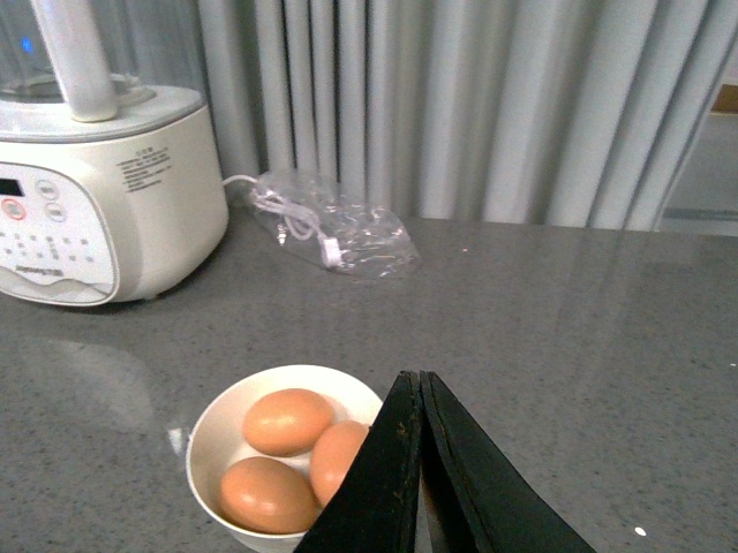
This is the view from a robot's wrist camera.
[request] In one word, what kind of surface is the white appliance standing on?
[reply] Tabletop
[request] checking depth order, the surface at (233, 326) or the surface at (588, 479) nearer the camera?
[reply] the surface at (588, 479)
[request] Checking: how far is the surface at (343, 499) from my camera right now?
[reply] 64 mm
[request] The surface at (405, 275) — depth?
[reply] 520 mm
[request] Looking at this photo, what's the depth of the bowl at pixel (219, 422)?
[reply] 285 mm
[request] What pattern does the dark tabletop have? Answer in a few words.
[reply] Fine light speckles
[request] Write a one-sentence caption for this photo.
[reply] A bowl of brown eggs sits on a dark table near a white kitchen appliance, with a gripper reaching in.
